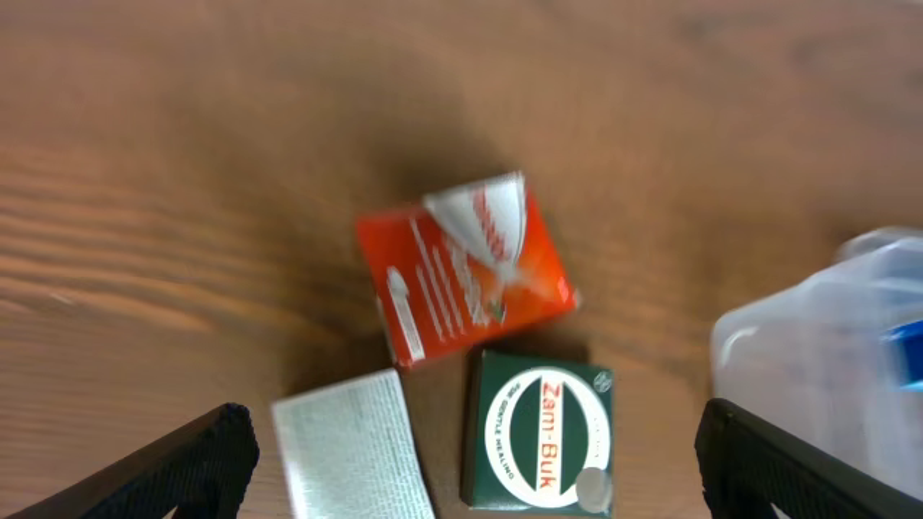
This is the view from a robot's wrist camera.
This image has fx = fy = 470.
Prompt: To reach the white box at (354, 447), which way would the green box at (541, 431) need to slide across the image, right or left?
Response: Left.

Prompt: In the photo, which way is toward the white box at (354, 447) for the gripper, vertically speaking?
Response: Down.

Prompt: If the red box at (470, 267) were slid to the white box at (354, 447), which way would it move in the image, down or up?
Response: Down.

